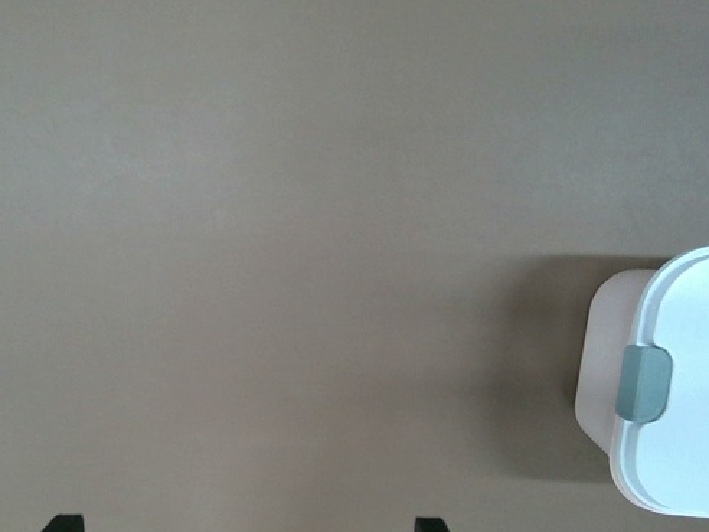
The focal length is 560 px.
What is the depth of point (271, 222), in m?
0.61
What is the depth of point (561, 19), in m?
0.56
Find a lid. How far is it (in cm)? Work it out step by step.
Pixel: (675, 456)
Edges: (675, 258), (675, 513)
Size in pixels = 513 - 258 = 255 px
Physical size: about 22.6 cm
Depth = focal length * physical size / size in pixels = 560 * 22.6 / 255 = 49.6 cm
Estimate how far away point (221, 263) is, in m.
0.62
